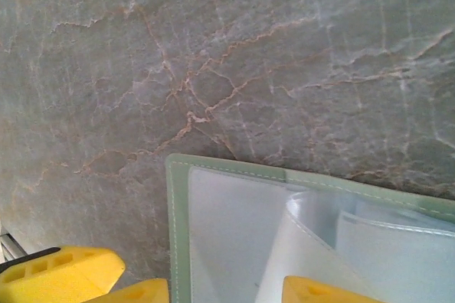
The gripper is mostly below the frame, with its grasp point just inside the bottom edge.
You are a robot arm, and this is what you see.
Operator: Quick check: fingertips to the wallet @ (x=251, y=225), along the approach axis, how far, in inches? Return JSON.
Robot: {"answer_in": 1.2}
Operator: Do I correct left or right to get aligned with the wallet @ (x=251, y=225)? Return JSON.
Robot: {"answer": "right"}
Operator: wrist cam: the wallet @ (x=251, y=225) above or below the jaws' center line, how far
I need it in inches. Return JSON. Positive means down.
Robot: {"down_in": -0.1}
